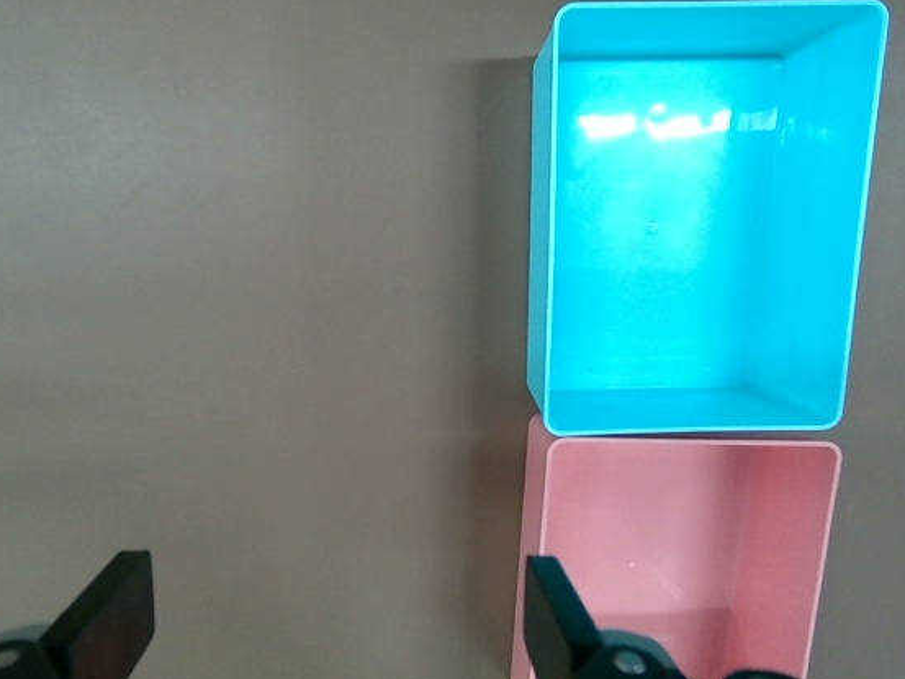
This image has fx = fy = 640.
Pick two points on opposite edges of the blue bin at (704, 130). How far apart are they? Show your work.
Real size ≈ 32.0 cm
Edge pixels: (702, 430), (711, 2)
Size in pixels = √((711 - 702)² + (430 - 2)²) = 428 px
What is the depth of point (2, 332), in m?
0.577
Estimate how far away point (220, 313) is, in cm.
57.7
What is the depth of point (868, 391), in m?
0.596
